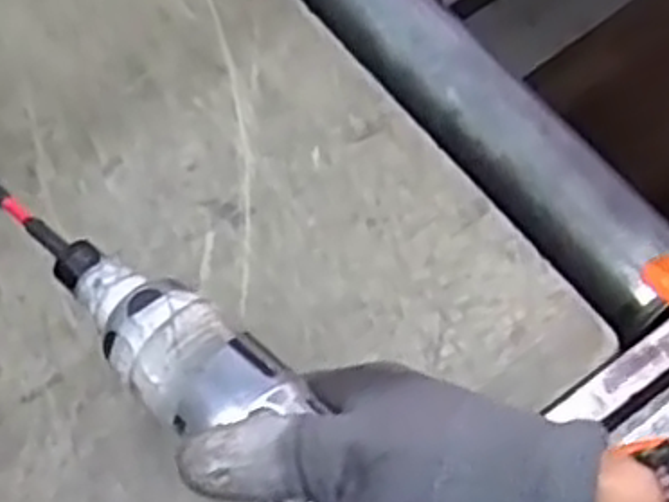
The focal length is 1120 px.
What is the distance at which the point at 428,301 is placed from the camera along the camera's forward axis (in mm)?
449

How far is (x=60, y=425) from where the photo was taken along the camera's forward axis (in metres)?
0.433

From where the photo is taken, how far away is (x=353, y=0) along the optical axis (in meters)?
0.546

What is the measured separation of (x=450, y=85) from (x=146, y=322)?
0.208 meters

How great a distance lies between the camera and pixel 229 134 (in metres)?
0.490

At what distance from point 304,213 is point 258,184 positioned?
0.024m

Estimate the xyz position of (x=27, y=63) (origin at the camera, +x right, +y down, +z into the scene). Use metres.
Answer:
(-0.138, -0.084, 0.512)

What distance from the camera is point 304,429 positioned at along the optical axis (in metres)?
0.322

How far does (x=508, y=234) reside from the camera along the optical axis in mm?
461

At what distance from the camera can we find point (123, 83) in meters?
0.505

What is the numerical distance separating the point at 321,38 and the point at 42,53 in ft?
0.415

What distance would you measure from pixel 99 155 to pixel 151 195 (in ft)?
0.107

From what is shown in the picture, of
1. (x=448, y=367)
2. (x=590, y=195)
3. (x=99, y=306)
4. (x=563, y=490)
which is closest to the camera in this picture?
(x=563, y=490)

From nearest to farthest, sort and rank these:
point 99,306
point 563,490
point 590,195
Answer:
point 563,490, point 99,306, point 590,195

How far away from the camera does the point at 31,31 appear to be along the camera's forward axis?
52.0cm

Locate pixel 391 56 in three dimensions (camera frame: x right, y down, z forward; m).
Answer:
(0.026, -0.090, 0.532)

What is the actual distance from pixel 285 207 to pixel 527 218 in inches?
4.18

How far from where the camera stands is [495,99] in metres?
0.507

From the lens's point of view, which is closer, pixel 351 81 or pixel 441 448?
pixel 441 448

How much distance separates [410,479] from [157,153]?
0.230m

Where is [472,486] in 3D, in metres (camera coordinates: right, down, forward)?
(0.038, 0.065, 0.307)

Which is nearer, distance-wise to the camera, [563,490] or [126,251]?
[563,490]

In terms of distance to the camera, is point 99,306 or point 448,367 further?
point 448,367
